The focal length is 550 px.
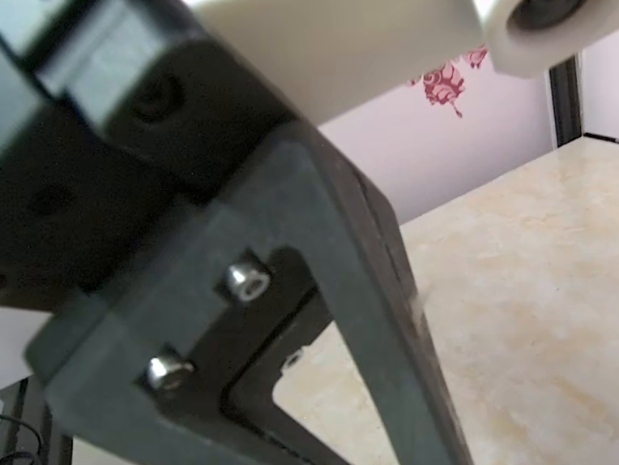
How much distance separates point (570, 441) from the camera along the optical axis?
315mm

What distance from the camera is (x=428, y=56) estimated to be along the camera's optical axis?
12.7cm

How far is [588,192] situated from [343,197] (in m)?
0.586

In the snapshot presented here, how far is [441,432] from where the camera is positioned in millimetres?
88

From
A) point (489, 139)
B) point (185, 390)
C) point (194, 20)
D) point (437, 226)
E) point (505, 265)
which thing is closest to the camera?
point (194, 20)

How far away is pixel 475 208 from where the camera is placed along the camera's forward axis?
656mm

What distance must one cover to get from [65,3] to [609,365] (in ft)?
1.267

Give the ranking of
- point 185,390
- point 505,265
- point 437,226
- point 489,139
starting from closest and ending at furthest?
point 185,390 < point 505,265 < point 437,226 < point 489,139

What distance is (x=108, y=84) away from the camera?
8.5 centimetres

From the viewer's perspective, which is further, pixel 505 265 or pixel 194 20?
pixel 505 265

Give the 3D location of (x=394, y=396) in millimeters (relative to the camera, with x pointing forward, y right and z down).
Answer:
(91, 15, 26)

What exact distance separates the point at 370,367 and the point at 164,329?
37 millimetres

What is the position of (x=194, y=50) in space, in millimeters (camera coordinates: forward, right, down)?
(84, -14, -23)

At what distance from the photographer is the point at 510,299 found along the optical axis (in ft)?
1.540

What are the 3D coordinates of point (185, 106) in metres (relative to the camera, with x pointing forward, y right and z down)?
(0.089, -0.016, -0.017)

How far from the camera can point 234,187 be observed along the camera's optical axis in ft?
0.334

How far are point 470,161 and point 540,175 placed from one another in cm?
12.0

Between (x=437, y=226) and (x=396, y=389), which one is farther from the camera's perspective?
(x=437, y=226)

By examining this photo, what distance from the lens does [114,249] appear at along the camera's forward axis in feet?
0.360

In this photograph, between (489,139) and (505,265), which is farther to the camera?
(489,139)

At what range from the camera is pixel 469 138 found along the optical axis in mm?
764
